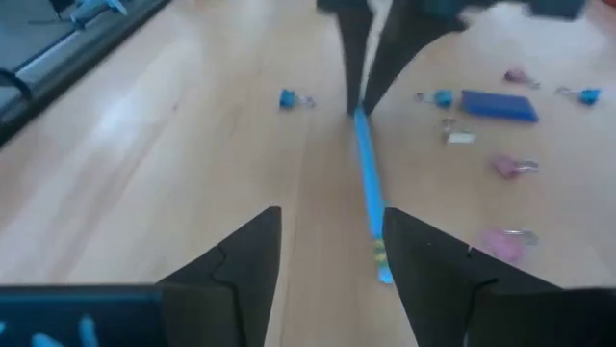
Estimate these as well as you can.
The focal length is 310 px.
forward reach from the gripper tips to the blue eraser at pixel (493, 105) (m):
0.123
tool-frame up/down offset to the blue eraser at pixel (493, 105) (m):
up by 0.023
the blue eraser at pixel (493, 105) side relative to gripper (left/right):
right
